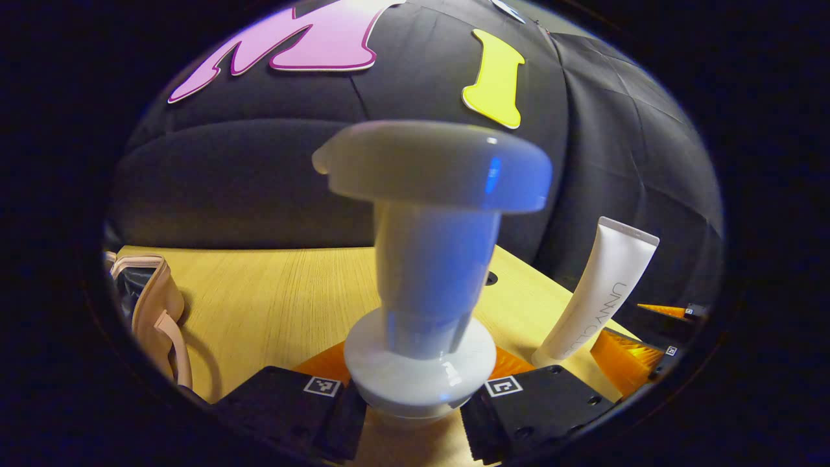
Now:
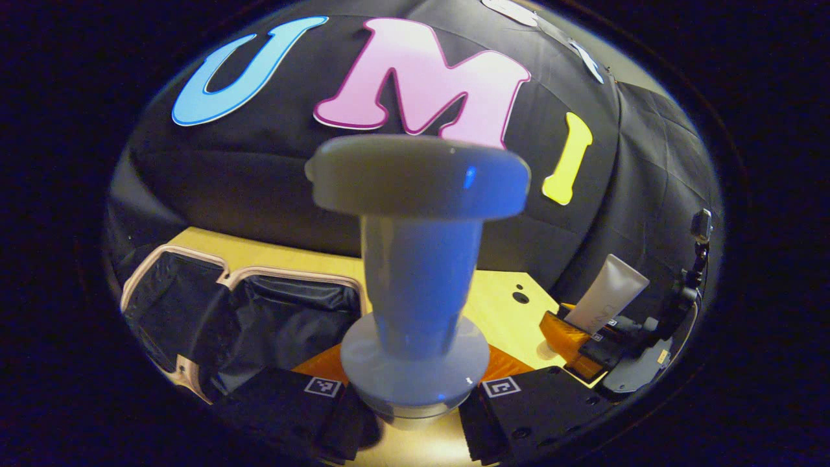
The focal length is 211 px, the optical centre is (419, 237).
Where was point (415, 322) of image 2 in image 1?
on the gripper
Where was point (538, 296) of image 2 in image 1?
[514, 271]
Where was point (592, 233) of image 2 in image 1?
[568, 177]
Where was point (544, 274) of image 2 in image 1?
[520, 242]
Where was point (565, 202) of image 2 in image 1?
[514, 125]
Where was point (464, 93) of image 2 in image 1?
[311, 22]
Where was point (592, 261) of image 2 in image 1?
[578, 215]
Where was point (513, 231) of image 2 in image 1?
hidden
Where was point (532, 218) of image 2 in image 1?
hidden
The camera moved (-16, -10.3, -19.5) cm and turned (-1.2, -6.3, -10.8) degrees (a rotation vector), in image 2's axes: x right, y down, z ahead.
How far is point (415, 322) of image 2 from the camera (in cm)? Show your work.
Match in image 1: it moves with the camera, so can't triangulate
Estimated depth ≈ 6.1 cm
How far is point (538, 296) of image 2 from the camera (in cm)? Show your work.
Match in image 1: (514, 271)
Lens distortion: too large to triangulate
Estimated depth ≈ 55.6 cm
